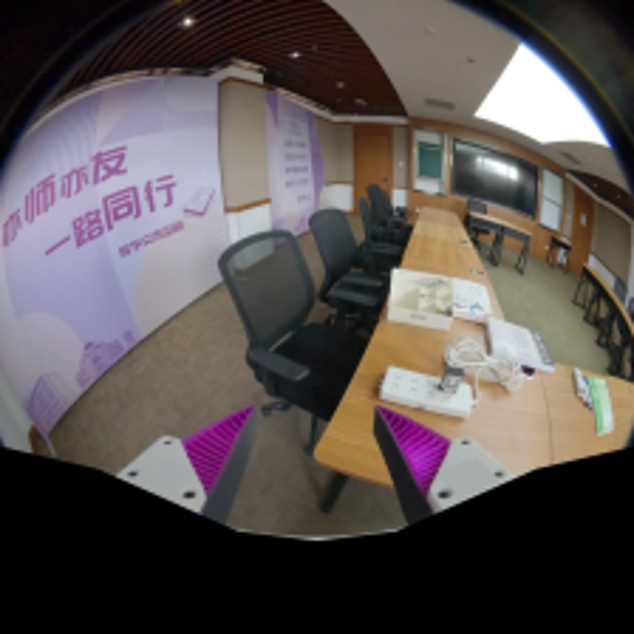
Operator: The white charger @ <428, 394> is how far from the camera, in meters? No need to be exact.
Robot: Estimated at 0.49 m.
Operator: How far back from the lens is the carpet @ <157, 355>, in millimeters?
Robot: About 1660 mm.
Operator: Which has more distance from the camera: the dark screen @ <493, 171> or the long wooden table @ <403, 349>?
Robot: The dark screen, by depth.
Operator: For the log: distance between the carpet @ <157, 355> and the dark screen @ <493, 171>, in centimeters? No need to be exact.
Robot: ~653 cm
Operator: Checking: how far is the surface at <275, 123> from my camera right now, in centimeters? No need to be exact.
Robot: The camera is 261 cm from the surface at <275, 123>.
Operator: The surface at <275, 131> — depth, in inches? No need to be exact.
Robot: About 105 in from the camera.
